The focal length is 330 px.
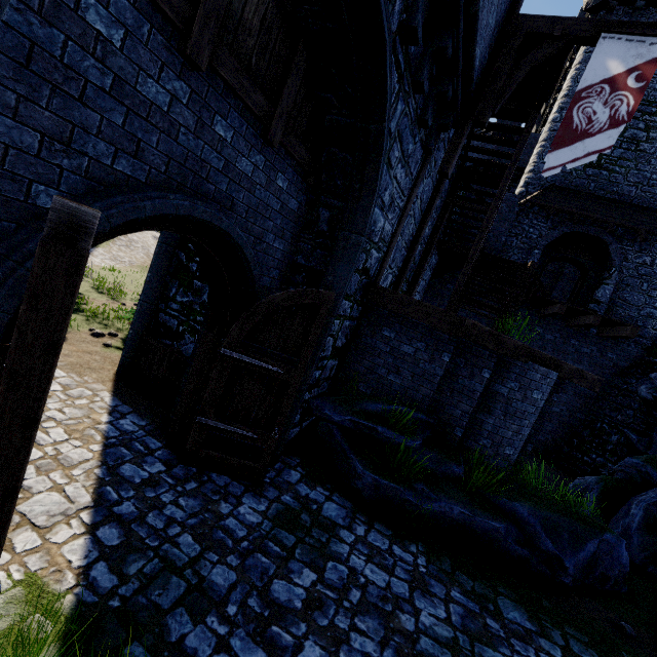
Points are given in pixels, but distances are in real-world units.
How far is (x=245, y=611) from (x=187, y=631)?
0.63 m

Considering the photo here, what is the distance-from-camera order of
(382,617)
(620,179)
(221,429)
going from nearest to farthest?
(382,617) < (221,429) < (620,179)

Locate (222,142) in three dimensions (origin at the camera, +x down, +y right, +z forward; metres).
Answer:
(-2.14, -1.22, 3.78)

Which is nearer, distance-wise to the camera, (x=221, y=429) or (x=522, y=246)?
(x=221, y=429)

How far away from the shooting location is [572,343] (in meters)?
15.0

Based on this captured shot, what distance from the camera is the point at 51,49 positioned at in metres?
2.27

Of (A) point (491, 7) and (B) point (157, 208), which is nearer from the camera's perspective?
(B) point (157, 208)

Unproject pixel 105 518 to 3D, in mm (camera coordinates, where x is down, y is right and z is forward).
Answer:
(2319, -2719, 4000)

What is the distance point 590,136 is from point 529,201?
9.96 m

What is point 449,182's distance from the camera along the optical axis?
36.8ft

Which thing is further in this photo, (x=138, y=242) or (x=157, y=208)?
(x=138, y=242)

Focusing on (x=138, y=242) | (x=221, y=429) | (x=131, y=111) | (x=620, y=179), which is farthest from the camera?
(x=138, y=242)

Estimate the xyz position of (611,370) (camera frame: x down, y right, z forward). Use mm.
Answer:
(1836, 12490, 14508)

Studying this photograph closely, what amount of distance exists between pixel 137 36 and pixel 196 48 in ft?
1.63

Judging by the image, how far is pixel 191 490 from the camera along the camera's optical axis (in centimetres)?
497

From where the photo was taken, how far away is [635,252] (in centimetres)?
1437

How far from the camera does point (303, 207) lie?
580 cm

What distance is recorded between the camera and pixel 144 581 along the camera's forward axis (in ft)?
11.5

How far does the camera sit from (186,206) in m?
3.38

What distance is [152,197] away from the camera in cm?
308

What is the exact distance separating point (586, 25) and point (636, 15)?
13.9 meters

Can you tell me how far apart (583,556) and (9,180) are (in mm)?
8976

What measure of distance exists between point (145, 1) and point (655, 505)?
1309 cm
